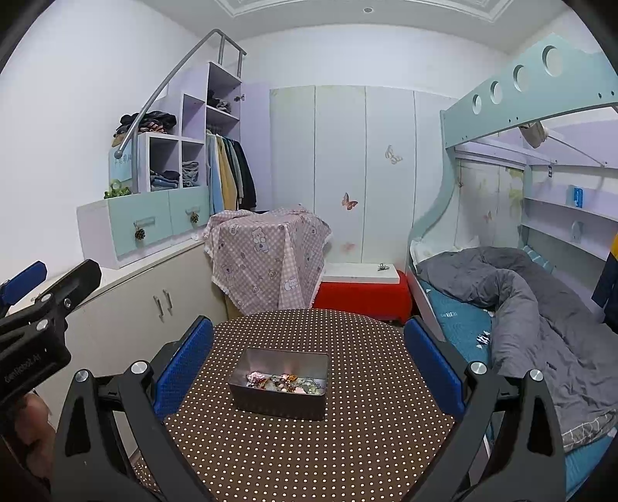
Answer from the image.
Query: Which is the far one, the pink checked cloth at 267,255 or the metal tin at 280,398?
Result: The pink checked cloth
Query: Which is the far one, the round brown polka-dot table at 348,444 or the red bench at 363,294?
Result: The red bench
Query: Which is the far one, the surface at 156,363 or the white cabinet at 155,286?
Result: The white cabinet at 155,286
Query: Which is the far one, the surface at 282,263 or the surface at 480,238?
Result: The surface at 480,238
